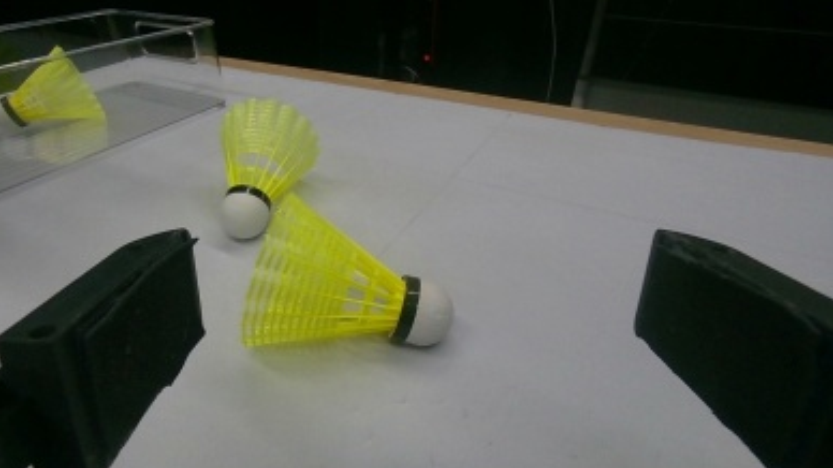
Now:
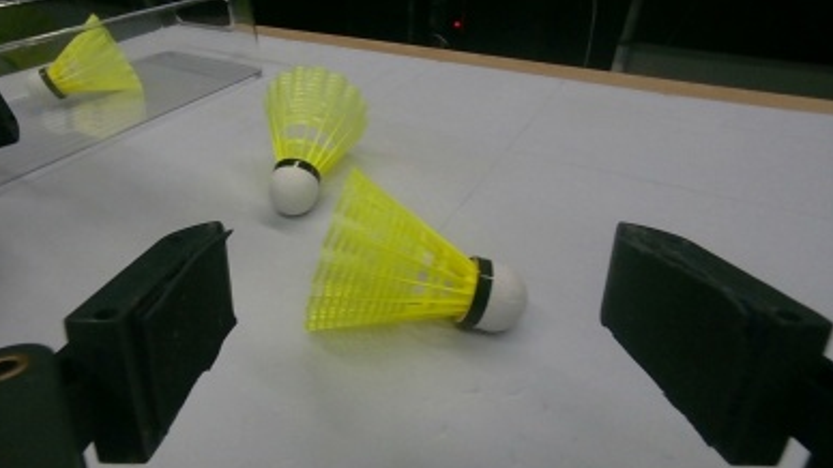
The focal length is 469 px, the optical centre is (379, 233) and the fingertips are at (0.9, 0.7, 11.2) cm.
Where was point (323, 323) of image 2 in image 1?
[259, 338]
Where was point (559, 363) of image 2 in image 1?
[482, 374]
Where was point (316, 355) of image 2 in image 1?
[254, 369]
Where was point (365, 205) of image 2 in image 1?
[298, 227]
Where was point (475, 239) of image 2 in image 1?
[415, 260]
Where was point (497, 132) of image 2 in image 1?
[444, 160]
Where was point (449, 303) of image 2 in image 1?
[379, 319]
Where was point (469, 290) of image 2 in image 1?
[397, 306]
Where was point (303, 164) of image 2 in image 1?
[254, 190]
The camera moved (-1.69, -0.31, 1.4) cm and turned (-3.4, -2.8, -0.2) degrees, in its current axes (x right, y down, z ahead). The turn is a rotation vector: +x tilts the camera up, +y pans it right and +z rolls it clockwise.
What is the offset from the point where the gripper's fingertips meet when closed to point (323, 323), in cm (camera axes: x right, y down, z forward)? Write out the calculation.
Match in image 1: (259, 338)
Lens distortion: small
Corrected for the turn = (259, 338) rotated by (3.4, 2.8, 0.2) degrees = (284, 308)
Disparity in x = 284 - 323 = -39 px
Pixels from centre = 284 - 379 = -95 px
Depth = (focal length · move right - pixels from centre · move ahead) / disparity = (469 · (-1.69) - (-95) · 1.4) / (-39) = (-792.61 - (-133)) / (-39) = -659.61 / (-39) = 16.9 cm
Right of the camera = (x - centre x) · depth / focal length = (323 - 379) · 16.9 / 469 = -2.0 cm
Down from the camera = (y - centre y) · depth / focal length = (323 - 233) · 16.9 / 469 = 3.2 cm
From the fingertips = (right, down, depth) - fingertips = (-2.0, 3.2, 16.9) - (0.9, 0.7, 11.2) = (-2.9, 2.5, 5.7) cm
Between the fingers? no
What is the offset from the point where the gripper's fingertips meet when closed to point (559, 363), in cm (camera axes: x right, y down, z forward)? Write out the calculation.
Match in image 1: (482, 374)
Lens distortion: small
Corrected for the turn = (482, 374) rotated by (3.4, 2.8, 0.2) degrees = (504, 346)
Disparity in x = 504 - 559 = -55 px
Pixels from centre = 504 - 379 = 125 px
Depth = (focal length · move right - pixels from centre · move ahead) / disparity = (469 · (-1.69) - 125 · 1.4) / (-55) = (-792.61 - 175) / (-55) = -967.61 / (-55) = 17.6 cm
Right of the camera = (x - centre x) · depth / focal length = (559 - 379) · 17.6 / 469 = 6.8 cm
Down from the camera = (y - centre y) · depth / focal length = (363 - 233) · 17.6 / 469 = 4.9 cm
From the fingertips = (right, down, depth) - fingertips = (6.8, 4.9, 17.6) - (0.9, 0.7, 11.2) = (5.9, 4.2, 6.4) cm
Between the fingers? no
